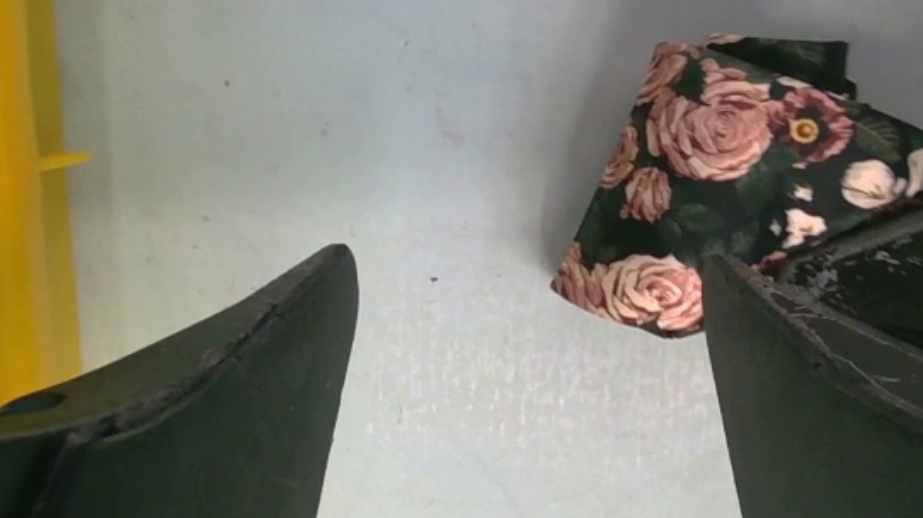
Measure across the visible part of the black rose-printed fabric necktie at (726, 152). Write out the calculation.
Actual size ~ 6.3 cm
Opposite edges: (670, 44), (782, 260)
Size in pixels = sqrt((782 - 670)**2 + (260 - 44)**2) = 243 px
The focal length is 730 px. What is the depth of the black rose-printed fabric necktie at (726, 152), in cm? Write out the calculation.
Depth = focal length * actual size / size in pixels = 730 * 6.3 / 243 = 18.9 cm
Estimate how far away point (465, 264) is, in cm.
21.7
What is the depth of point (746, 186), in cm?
18.2
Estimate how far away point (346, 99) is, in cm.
20.3
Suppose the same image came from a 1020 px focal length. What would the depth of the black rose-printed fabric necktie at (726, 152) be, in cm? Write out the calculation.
Depth = focal length * actual size / size in pixels = 1020 * 6.3 / 243 = 26.4 cm
